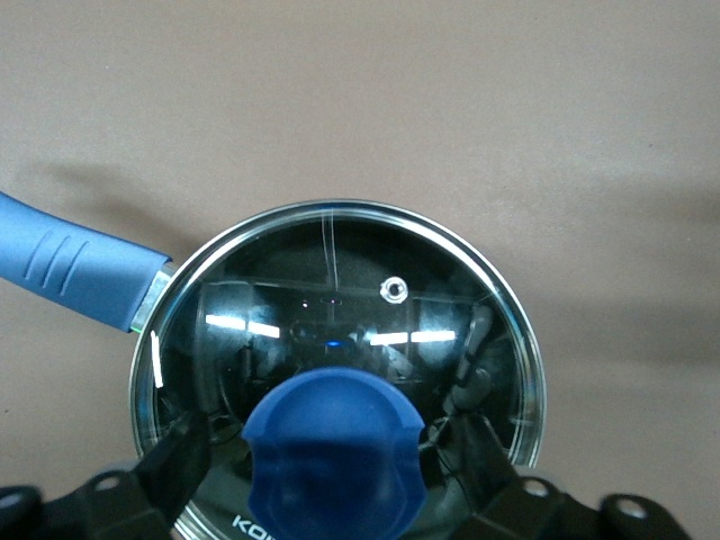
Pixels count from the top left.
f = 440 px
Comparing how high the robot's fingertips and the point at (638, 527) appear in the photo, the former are higher.
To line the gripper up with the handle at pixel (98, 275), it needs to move 10 cm to the left.
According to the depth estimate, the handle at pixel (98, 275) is 17 cm from the camera.
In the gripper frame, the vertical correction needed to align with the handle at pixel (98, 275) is 6 cm up.
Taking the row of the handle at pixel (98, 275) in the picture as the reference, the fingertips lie below it.
